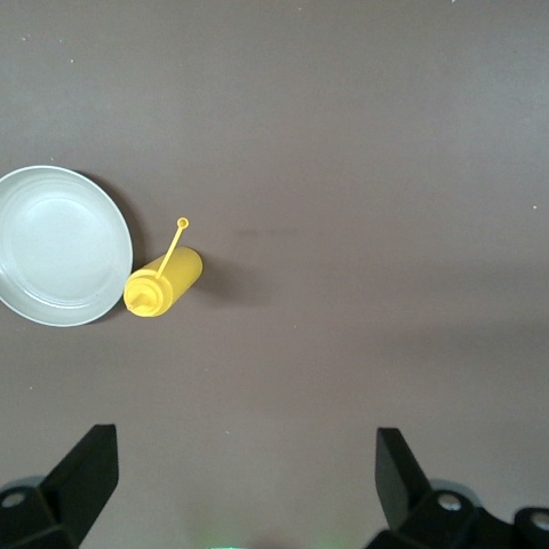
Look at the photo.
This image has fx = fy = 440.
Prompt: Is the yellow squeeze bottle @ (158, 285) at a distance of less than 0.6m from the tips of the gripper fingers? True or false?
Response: True

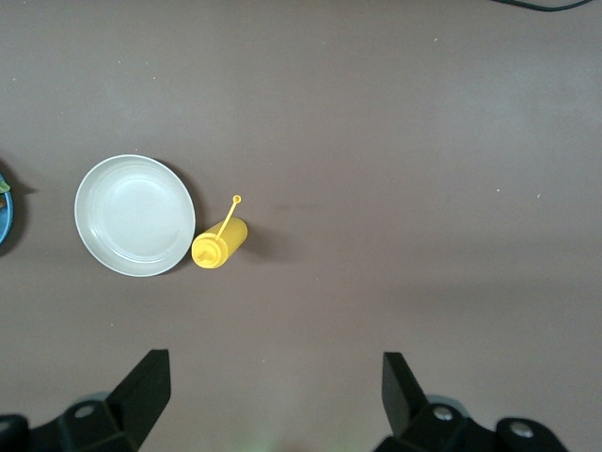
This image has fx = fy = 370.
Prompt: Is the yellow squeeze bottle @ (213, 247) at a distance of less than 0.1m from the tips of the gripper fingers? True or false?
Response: False

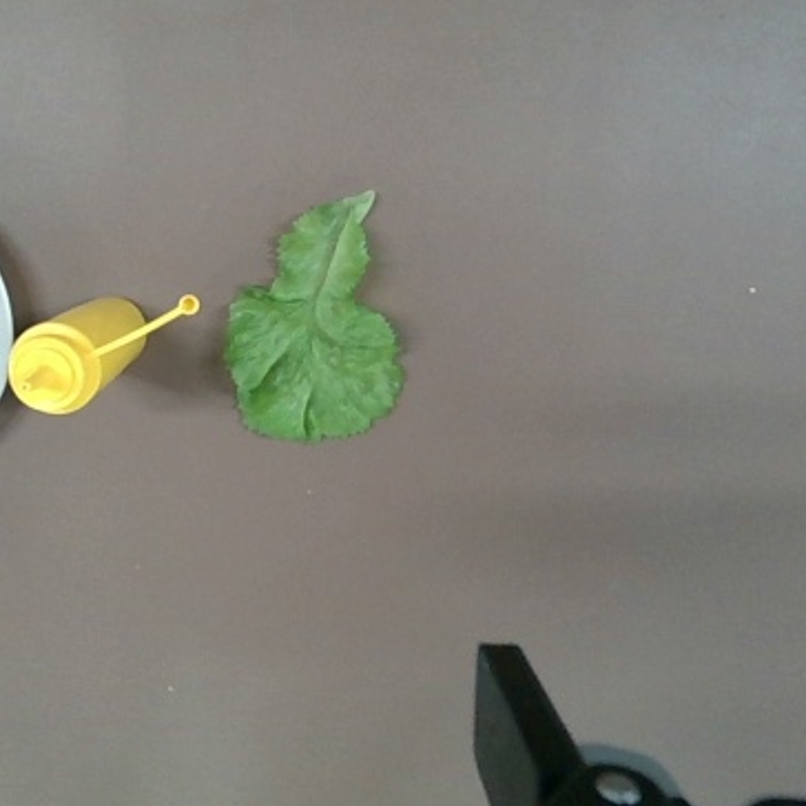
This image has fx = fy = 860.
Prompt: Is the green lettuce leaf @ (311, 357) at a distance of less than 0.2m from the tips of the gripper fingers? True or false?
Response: False

